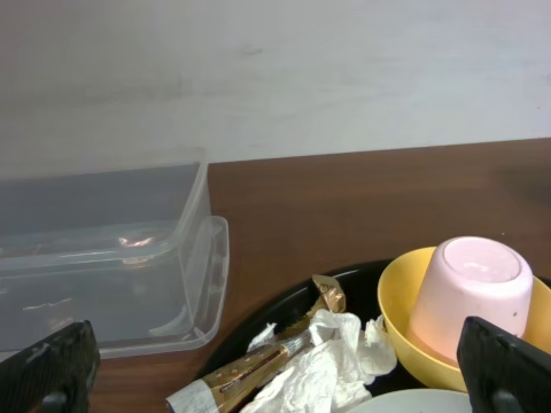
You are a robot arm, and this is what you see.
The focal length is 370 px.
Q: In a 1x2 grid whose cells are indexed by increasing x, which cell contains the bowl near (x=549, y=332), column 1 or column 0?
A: column 1
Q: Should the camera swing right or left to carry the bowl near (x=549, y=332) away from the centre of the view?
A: left
